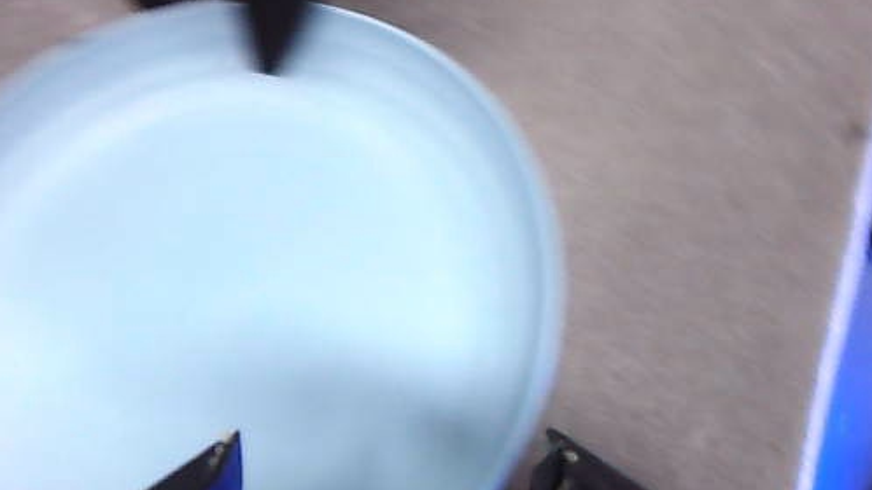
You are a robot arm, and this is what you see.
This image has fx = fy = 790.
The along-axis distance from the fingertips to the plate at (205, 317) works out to 4.4 inches.
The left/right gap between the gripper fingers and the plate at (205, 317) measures 2.3 inches left.
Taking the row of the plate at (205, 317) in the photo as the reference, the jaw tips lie below it.
